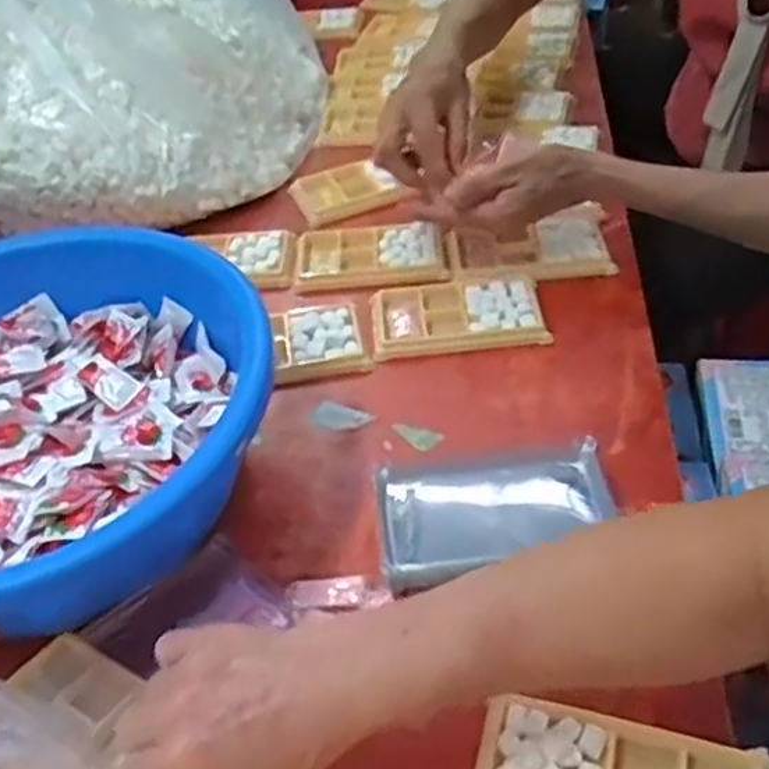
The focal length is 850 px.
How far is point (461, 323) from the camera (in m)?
0.680
